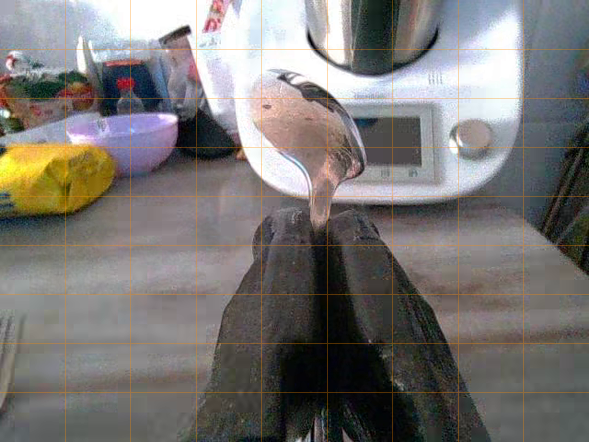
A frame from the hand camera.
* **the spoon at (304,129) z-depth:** 12.0 cm.
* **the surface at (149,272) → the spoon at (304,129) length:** 20.3 cm.
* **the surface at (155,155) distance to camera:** 48.6 cm.
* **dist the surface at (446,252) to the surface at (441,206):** 8.0 cm.
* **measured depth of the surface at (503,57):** 33.6 cm.
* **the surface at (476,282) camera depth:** 24.4 cm.
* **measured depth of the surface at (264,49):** 37.9 cm.
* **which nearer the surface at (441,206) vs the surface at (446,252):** The surface at (446,252).
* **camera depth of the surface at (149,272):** 27.6 cm.
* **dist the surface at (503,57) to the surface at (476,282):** 22.1 cm.
